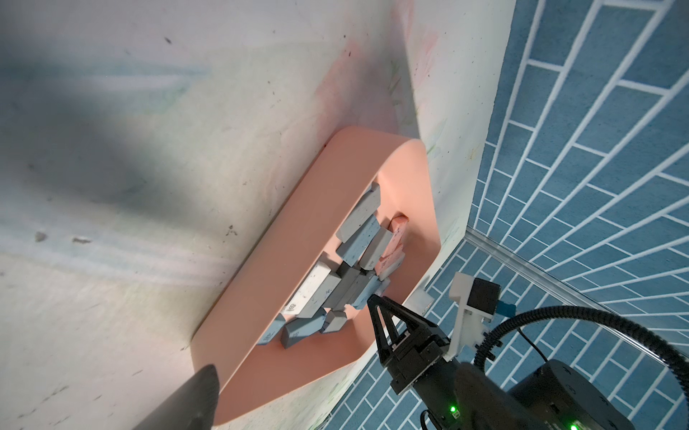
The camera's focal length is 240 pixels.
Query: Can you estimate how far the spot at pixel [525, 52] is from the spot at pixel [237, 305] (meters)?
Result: Roughly 0.372 m
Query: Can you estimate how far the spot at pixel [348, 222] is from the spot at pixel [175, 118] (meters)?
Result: Roughly 0.119 m
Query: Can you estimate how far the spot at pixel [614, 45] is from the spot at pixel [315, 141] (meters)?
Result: Roughly 0.295 m
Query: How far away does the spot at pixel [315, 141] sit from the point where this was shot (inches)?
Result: Roughly 5.2 in
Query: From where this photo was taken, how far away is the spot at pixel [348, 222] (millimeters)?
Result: Roughly 178 mm
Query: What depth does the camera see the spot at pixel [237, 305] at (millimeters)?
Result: Roughly 130 mm
